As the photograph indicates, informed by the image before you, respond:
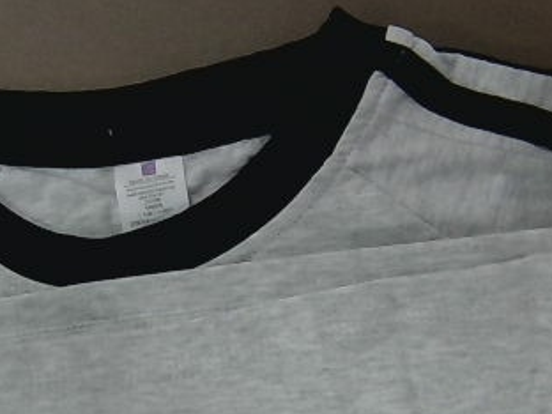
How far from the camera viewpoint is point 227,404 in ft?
0.930

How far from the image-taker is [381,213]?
29.4 cm

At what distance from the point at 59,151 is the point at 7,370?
83 millimetres

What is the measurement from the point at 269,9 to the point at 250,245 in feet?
0.277

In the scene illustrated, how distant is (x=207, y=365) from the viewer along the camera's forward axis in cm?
28.5

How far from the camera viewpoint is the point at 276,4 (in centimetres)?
30.3

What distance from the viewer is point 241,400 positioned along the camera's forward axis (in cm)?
28.4

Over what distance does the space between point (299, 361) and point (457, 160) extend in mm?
88

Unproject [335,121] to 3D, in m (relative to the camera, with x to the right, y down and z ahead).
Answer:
(0.020, -0.030, 0.298)

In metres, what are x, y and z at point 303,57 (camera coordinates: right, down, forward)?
(0.009, -0.053, 0.301)

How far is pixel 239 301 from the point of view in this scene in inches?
11.40

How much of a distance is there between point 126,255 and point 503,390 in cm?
13.9

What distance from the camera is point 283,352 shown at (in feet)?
0.942

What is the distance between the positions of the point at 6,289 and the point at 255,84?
0.385ft

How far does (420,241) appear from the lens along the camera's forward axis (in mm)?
293

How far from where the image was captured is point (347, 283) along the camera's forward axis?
29.1 cm

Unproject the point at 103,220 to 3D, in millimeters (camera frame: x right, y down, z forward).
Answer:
(-63, 5, 294)

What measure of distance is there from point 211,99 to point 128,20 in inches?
1.70
